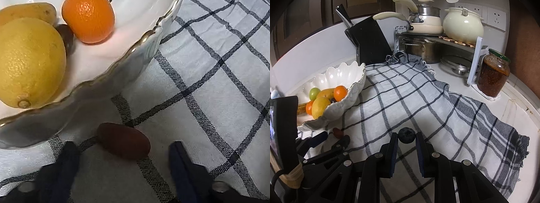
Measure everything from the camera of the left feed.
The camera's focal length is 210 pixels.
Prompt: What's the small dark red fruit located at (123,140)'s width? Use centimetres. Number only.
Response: 1.9

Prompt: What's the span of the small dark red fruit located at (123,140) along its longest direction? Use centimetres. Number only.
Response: 3.4

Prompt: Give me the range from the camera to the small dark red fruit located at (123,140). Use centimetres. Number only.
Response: 12.0

